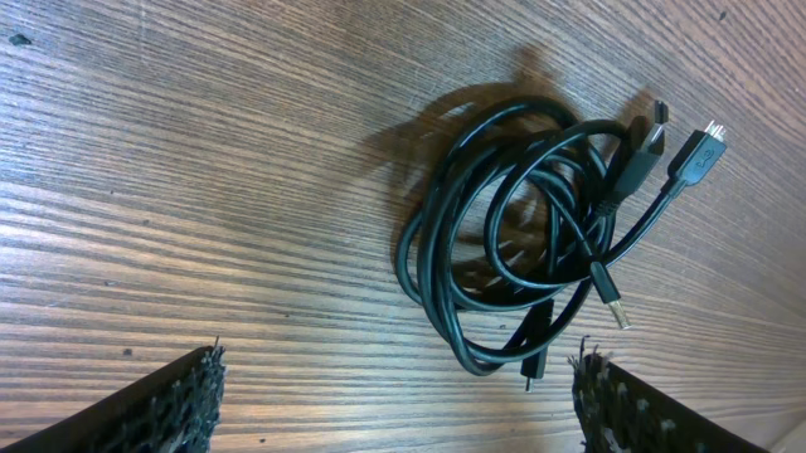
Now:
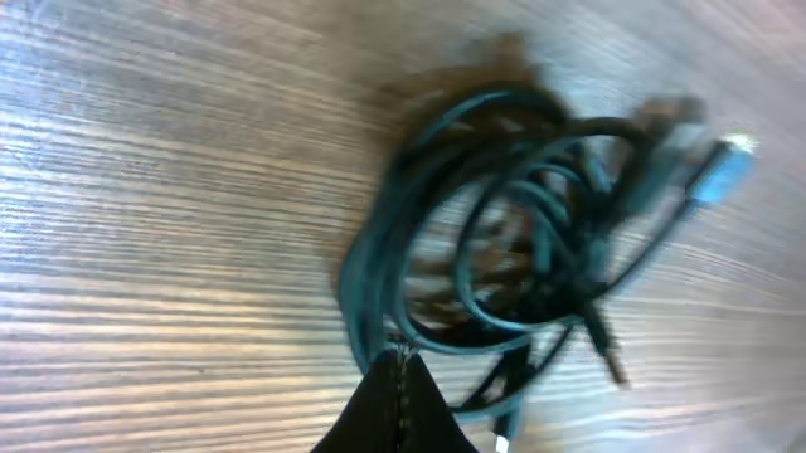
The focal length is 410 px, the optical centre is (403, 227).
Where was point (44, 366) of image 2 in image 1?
[180, 298]
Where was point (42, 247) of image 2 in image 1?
[205, 202]
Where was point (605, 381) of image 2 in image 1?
hidden
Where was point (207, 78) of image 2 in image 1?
[340, 88]
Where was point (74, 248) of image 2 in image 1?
[225, 205]
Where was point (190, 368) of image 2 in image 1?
[280, 312]
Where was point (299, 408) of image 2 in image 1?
[351, 358]
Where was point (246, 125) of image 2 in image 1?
[358, 123]
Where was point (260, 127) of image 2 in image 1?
[367, 125]
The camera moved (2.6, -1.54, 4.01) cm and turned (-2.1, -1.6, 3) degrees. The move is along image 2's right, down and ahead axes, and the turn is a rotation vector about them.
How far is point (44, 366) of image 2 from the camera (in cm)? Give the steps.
Match in image 1: (180, 298)
Lens distortion: small
With the camera's turn undone = (180, 298) rotated by (2.1, 1.6, -3) degrees = (199, 293)
Shift in x = 199 - 44 = 155 px
Pixels from centre = 199 - 403 = -204 px
Depth = (focal length * move right - pixels from centre * move ahead) / shift = (410 * 2.6 - (-204) * 4.01) / 155 = (1066 - (-818.04)) / 155 = 1884.04 / 155 = 12.2 cm
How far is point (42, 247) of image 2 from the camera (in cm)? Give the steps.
Match in image 1: (205, 202)
Lens distortion: small
With the camera's turn undone = (205, 202) rotated by (2.1, 1.6, -3) degrees = (217, 197)
Shift in x = 217 - 42 = 175 px
Pixels from centre = 217 - 403 = -186 px
Depth = (focal length * move right - pixels from centre * move ahead) / shift = (410 * 2.6 - (-186) * 4.01) / 175 = (1066 - (-745.86)) / 175 = 1811.86 / 175 = 10.4 cm
